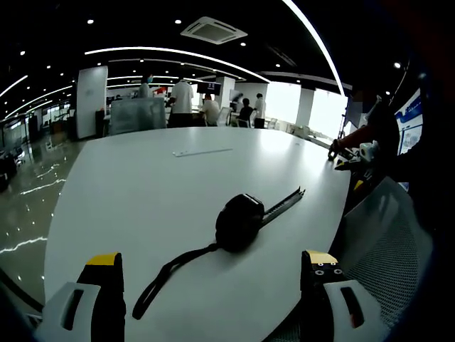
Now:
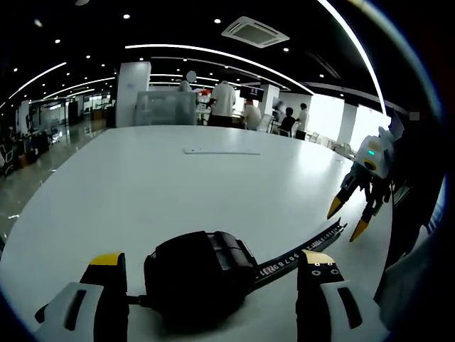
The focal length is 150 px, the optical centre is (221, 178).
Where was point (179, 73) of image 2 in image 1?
[135, 74]
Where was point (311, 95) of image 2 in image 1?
[267, 83]
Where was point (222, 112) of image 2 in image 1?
[182, 109]
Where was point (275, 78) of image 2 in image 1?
[231, 70]
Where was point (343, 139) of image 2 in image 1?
[301, 121]
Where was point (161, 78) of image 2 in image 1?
[118, 81]
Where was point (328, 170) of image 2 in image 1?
[289, 153]
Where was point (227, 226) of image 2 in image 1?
hidden
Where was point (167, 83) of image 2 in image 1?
[123, 85]
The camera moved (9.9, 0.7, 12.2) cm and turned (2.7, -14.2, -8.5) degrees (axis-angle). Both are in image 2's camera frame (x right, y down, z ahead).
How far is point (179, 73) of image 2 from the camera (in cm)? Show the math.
Same point in image 1: (135, 74)
Lens distortion: too large to triangulate
Depth by eye ≈ 471.1 cm
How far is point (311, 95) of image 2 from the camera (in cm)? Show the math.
Same point in image 1: (267, 83)
Lens distortion: too large to triangulate
Depth by eye ≈ 467.9 cm
